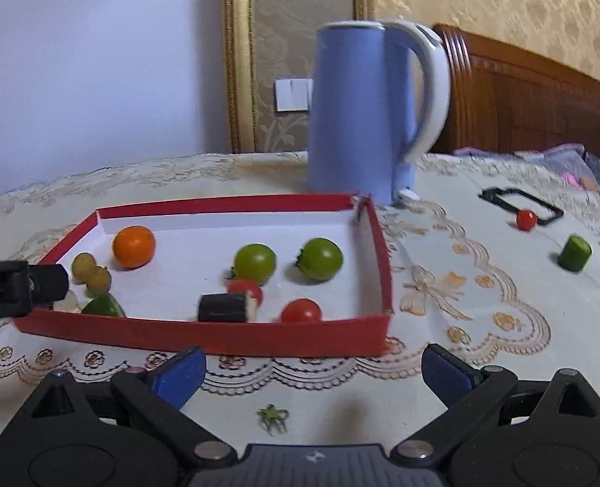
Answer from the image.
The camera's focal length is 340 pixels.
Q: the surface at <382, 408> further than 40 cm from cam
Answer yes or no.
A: No.
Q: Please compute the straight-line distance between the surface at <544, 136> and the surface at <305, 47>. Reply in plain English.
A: It comes to 91.7 cm.
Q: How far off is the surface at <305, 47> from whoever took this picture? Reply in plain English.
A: Maybe 81.5 cm.
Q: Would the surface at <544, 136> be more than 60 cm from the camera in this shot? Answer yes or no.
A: Yes.
